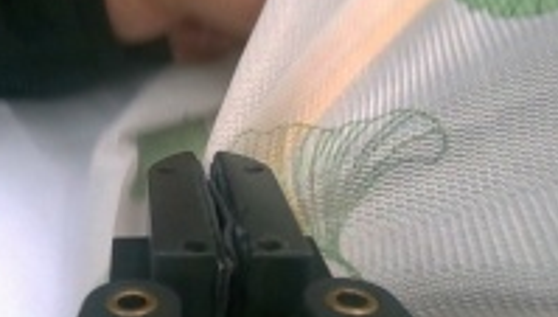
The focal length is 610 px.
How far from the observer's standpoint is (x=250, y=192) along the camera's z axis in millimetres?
101

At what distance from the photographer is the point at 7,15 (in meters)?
0.19

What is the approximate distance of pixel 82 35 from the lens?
0.20 metres

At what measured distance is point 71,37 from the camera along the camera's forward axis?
0.20m

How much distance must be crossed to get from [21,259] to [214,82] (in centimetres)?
10.2

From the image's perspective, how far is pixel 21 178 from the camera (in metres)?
0.20

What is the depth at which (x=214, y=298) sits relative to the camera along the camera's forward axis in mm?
85

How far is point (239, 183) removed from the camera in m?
0.11

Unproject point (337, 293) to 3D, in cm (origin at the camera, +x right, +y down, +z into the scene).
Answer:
(0.7, 1.7, 7.8)

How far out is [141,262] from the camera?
3.51 inches

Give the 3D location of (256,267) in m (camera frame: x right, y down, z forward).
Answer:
(-0.003, 0.015, 0.082)

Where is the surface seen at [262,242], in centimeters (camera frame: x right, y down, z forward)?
(-0.3, 1.2, 8.6)

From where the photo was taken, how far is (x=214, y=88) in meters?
0.24

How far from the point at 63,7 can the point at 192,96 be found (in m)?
0.07

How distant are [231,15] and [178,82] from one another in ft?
0.20
